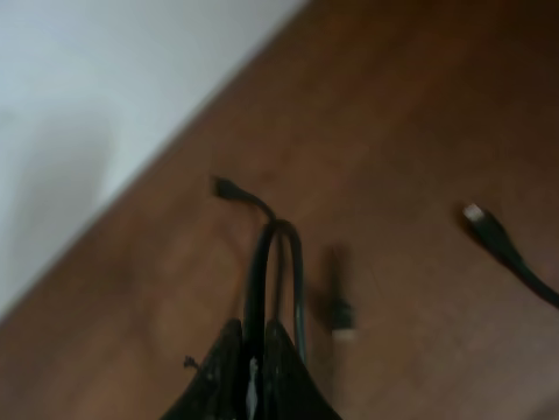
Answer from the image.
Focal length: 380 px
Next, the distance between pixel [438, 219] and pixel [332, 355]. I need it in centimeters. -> 12.0 centimeters.
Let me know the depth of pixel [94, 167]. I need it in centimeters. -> 30.2 centimeters.
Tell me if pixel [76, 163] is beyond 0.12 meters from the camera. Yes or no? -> Yes.
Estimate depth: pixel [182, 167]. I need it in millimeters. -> 334 millimeters.
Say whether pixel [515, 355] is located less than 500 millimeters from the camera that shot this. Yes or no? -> Yes.
